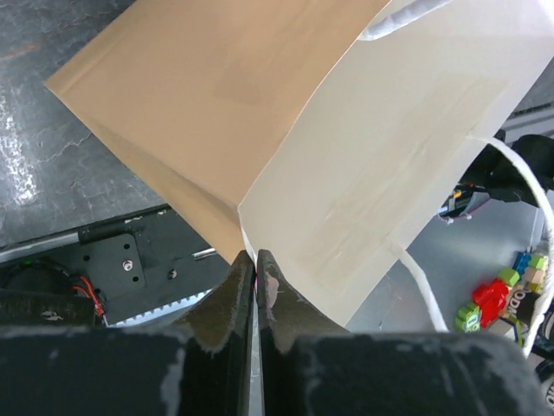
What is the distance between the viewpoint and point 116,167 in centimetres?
36.5

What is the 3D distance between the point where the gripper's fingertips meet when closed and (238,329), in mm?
73

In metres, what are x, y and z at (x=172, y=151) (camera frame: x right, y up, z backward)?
(-0.040, 0.022, -0.142)

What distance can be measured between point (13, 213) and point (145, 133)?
257 mm

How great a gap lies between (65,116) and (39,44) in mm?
61

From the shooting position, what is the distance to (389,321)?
0.662 metres

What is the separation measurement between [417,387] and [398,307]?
0.682m

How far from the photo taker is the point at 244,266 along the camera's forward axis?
118mm

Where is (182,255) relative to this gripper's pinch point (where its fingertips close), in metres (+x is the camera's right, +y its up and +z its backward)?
(-0.100, -0.035, -0.275)

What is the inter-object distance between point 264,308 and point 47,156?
1.074ft

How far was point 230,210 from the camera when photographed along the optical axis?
119 mm

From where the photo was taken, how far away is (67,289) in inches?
13.15

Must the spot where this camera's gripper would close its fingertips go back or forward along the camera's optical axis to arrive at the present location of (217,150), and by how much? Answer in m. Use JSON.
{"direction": "back", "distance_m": 0.019}

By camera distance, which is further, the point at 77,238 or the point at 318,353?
the point at 77,238

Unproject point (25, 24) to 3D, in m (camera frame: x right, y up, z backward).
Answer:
(-0.207, 0.150, -0.295)

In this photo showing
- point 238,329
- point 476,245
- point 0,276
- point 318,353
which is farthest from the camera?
point 476,245

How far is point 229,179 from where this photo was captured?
0.120 m

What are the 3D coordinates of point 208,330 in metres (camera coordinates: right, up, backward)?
(-0.014, -0.024, -0.072)

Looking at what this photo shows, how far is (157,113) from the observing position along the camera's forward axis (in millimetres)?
164

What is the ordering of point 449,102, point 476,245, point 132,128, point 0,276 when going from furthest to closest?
1. point 476,245
2. point 0,276
3. point 449,102
4. point 132,128

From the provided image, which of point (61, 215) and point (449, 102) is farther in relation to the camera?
point (61, 215)

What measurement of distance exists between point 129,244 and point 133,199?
0.047 metres

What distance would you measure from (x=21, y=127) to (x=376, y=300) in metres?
0.545

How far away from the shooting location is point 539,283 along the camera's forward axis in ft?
2.641

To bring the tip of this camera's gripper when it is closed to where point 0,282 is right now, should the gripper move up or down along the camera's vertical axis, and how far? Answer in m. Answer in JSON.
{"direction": "down", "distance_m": 0.049}

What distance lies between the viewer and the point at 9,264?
0.335 metres

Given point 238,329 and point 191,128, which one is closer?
point 238,329
